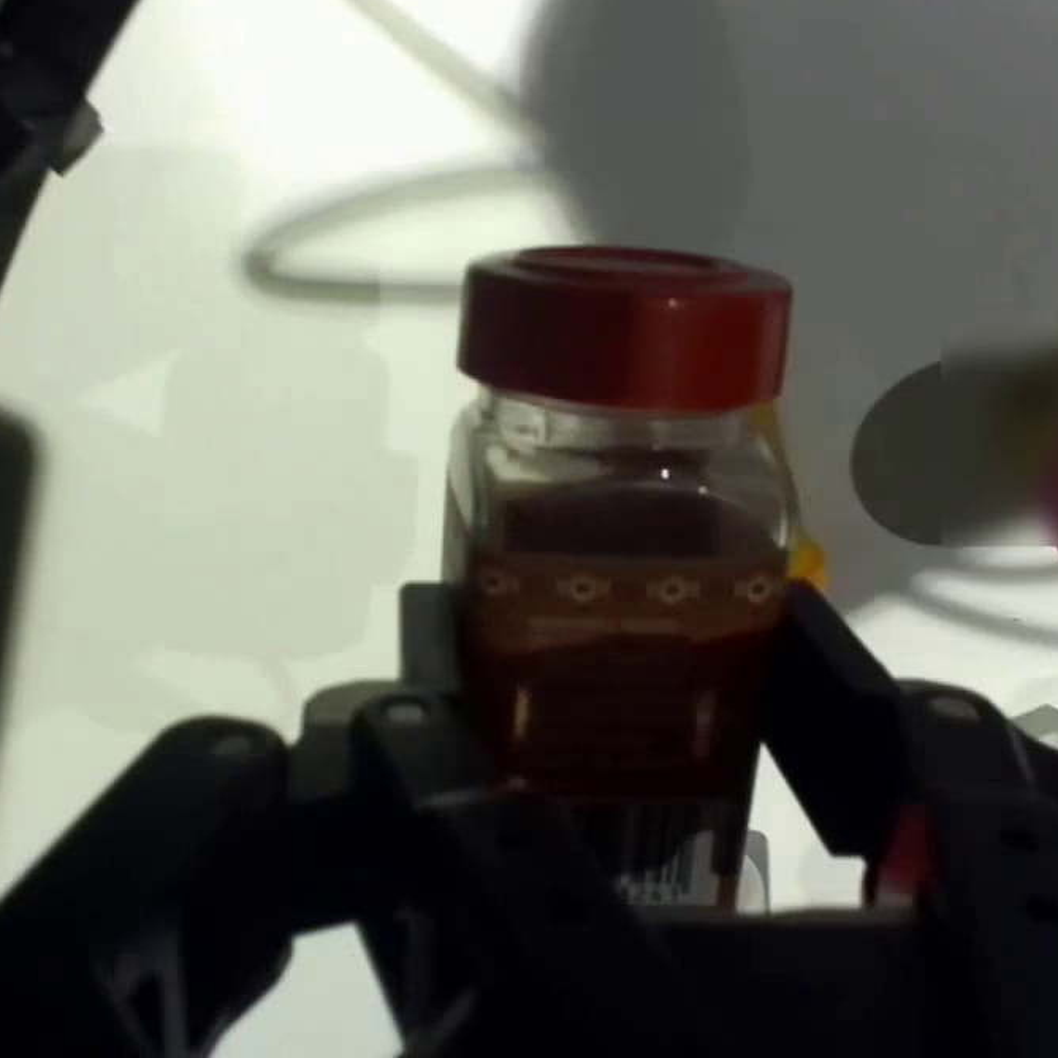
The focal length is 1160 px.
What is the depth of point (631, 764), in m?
0.153
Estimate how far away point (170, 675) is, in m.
0.368
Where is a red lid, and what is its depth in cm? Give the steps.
Pixel: (624, 331)
Endpoints: (461, 314), (786, 342)
Size in the image = sqrt((786 - 461)**2 + (342 - 314)**2) = 326 px
Actual size ~ 4.1 cm
Depth = focal length * actual size / size in the image = 1160 * 4.1 / 326 = 14.6 cm
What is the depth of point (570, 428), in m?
0.151
